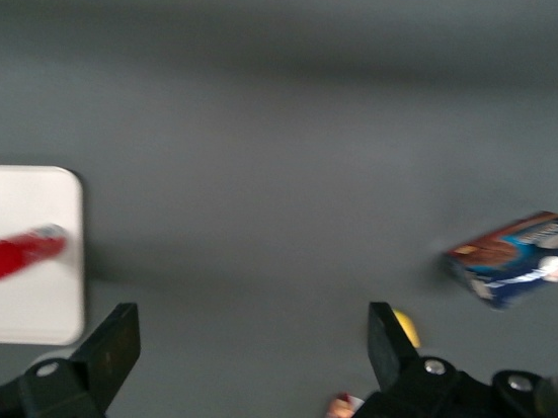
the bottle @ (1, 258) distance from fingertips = 440 millimeters
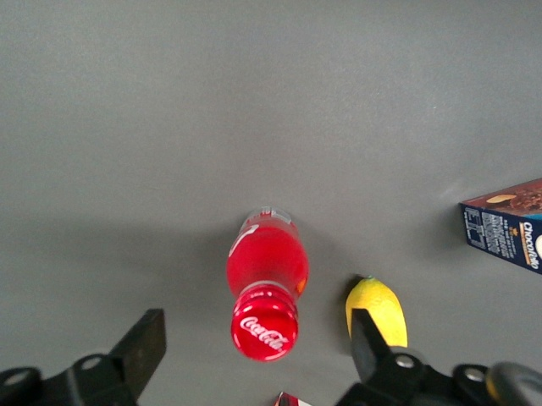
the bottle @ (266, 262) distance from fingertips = 33 millimeters
